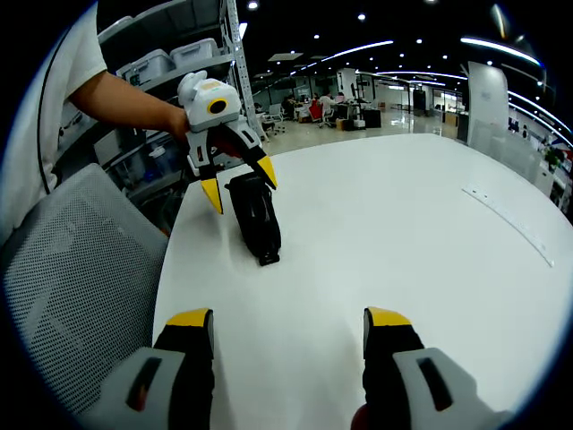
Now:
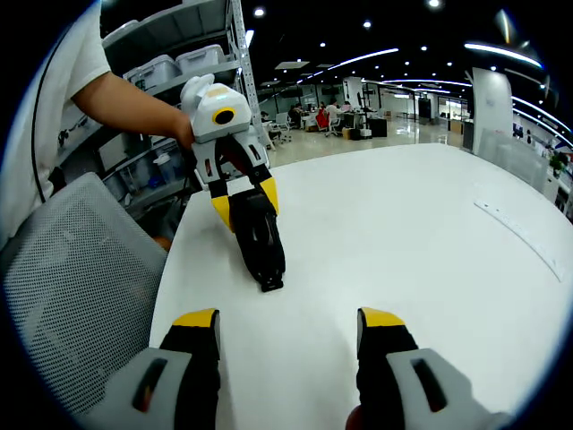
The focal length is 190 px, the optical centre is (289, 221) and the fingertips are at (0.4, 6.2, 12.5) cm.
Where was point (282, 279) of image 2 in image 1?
[278, 253]
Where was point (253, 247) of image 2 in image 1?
[251, 223]
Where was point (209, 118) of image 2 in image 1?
[204, 108]
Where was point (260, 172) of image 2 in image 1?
[255, 154]
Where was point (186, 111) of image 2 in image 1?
[183, 103]
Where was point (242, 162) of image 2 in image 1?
[236, 147]
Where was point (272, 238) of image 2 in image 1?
[269, 216]
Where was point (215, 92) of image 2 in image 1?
[209, 85]
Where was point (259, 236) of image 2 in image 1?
[256, 212]
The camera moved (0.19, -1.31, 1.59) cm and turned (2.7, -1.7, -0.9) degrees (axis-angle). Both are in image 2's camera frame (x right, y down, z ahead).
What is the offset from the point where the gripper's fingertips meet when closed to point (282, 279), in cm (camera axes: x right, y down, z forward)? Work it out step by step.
In image 1: (278, 253)
Lens distortion: too large to triangulate
Depth by eye ≈ 20.6 cm
Right of the camera ≈ -0.8 cm
Down from the camera ≈ 6.5 cm
Offset = (right, down, depth) - fingertips = (-0.8, 6.5, 20.6) - (0.4, 6.2, 12.5) = (-1.2, 0.3, 8.1) cm
Between the fingers? no
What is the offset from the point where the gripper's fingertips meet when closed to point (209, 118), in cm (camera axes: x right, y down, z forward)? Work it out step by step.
In image 1: (204, 108)
Lens distortion: too large to triangulate
Depth by eye ≈ 17.7 cm
Right of the camera ≈ -9.0 cm
Down from the camera ≈ -11.5 cm
Offset = (right, down, depth) - fingertips = (-9.0, -11.5, 17.7) - (0.4, 6.2, 12.5) = (-9.4, -17.7, 5.2) cm
Between the fingers? no
